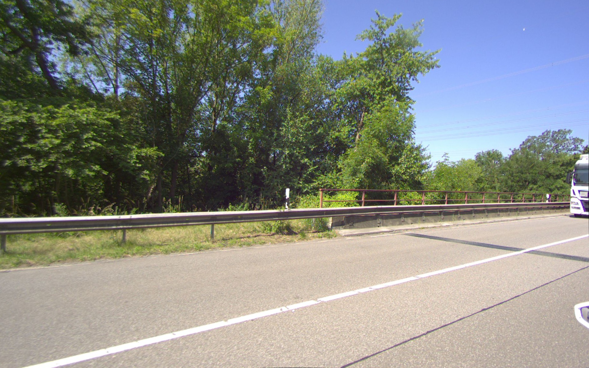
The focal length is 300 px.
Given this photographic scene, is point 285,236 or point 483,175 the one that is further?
point 483,175

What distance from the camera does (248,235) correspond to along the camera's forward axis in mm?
8272

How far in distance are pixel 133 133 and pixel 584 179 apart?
2650 cm

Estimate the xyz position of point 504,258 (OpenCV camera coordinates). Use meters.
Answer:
(4.44, 1.50, 6.47)

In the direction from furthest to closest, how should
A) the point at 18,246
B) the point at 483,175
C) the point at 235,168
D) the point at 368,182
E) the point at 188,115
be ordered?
the point at 483,175
the point at 235,168
the point at 188,115
the point at 368,182
the point at 18,246

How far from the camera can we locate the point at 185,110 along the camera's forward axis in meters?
16.6

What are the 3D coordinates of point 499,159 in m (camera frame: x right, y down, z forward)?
(39.72, -5.03, 59.13)

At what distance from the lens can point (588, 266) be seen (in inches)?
236

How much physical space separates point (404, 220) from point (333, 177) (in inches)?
272

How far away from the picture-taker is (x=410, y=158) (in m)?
15.7

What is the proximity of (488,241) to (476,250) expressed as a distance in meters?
1.51

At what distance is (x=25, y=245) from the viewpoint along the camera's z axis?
21.3 feet

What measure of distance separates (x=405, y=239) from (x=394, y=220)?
2.92 metres

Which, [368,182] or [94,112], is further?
[368,182]

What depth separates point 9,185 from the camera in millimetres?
10233

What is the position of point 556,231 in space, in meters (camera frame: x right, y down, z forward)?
(9.22, 1.55, 10.72)

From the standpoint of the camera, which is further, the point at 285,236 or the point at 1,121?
the point at 1,121

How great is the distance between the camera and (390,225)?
1098cm

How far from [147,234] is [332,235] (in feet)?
17.0

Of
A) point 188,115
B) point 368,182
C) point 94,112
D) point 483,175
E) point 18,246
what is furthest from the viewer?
point 483,175

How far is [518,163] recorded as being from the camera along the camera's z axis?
51729mm

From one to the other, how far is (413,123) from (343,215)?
991 cm

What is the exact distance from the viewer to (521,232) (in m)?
10.2
